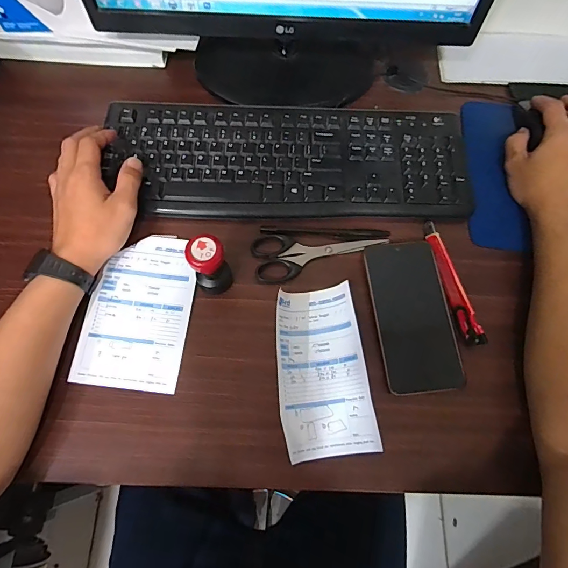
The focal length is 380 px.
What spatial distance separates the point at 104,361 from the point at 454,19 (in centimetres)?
52.4

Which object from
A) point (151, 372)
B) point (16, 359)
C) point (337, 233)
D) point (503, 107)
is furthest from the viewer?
point (503, 107)

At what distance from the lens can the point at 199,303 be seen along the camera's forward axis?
40.1 cm

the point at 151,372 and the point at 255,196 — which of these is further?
the point at 255,196

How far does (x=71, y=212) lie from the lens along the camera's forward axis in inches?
14.62

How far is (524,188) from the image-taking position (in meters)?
0.432

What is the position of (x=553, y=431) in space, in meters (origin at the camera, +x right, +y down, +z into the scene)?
(0.235, 0.128, 0.328)

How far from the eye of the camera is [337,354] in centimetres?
38.3

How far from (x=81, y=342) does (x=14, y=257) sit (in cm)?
14.5

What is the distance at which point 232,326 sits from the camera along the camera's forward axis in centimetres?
39.6

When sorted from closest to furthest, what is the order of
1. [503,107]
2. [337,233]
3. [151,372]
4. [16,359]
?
[16,359] → [151,372] → [337,233] → [503,107]

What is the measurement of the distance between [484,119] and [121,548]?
0.752 metres

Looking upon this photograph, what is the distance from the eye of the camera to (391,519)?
1.785 ft

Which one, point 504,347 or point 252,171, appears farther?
point 252,171

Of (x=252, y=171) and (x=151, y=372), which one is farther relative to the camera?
(x=252, y=171)

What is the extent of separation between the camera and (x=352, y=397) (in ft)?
1.195

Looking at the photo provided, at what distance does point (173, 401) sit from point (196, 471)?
0.224 ft

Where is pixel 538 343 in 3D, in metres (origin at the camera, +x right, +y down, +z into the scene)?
(0.250, 0.059, 0.369)

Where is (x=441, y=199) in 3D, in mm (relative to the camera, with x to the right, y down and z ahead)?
(183, -98, 437)

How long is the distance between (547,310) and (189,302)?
0.361m

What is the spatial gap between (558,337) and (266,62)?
48.3 cm

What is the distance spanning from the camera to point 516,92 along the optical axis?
51.6 centimetres

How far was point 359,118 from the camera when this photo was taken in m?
0.472
